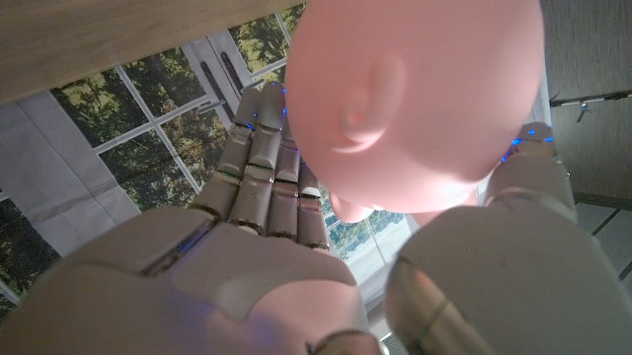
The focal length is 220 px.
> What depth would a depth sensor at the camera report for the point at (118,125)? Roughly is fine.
431 millimetres
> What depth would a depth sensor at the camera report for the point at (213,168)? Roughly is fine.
493 millimetres
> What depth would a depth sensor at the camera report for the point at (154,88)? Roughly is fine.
439 millimetres
